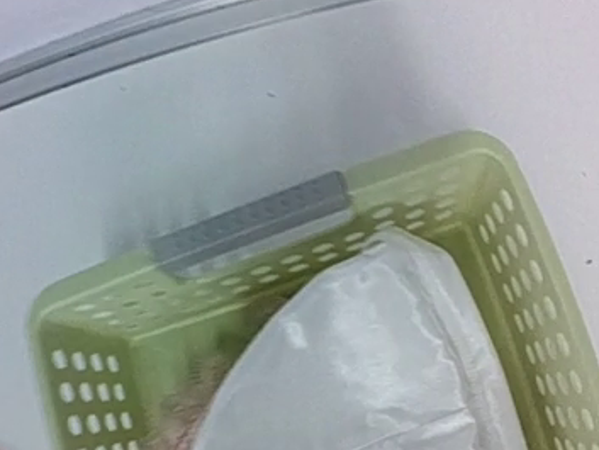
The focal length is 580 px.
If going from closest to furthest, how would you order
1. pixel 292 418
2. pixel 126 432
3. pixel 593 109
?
pixel 292 418 → pixel 126 432 → pixel 593 109

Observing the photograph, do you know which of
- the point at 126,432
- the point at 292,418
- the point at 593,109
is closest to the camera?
the point at 292,418

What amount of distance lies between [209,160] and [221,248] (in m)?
0.11

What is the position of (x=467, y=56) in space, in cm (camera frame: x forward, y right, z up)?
(31.4, 9.7, 9.5)

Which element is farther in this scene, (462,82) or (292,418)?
(462,82)

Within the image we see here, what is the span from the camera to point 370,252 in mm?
221

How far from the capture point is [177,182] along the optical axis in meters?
0.32

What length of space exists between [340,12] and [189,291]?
0.19m

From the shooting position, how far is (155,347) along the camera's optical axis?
292mm

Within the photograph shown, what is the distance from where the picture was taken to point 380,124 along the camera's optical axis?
1.019 feet

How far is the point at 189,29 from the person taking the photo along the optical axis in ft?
1.17

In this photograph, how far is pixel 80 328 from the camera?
0.821 feet

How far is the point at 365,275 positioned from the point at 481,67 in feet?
0.53

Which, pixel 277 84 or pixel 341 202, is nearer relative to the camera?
pixel 341 202

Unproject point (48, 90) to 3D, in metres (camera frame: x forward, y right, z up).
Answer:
(0.357, -0.165, 0.091)

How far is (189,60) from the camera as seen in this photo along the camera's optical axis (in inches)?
13.45

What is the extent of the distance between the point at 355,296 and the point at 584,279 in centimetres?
13.5

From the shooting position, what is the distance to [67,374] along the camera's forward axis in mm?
231

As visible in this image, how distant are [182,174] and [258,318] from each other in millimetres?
93

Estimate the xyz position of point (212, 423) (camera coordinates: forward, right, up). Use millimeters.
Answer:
(204, -31, -73)

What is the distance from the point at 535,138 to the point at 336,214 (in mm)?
137

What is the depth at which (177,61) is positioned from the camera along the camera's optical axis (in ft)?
1.12
